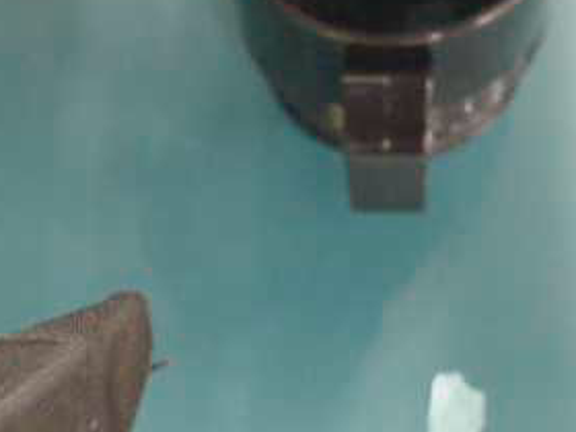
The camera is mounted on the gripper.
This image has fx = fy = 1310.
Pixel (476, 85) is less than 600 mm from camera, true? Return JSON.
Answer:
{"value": true}
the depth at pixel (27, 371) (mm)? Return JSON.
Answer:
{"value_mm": 128}
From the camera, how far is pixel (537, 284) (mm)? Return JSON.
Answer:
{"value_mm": 294}
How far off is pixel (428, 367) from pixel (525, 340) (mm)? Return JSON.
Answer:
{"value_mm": 23}
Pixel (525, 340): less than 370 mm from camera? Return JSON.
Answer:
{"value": true}
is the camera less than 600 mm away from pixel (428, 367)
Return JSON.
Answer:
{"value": true}
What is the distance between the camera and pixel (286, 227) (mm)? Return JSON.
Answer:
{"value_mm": 304}
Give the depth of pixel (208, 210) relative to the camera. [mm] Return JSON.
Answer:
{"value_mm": 307}
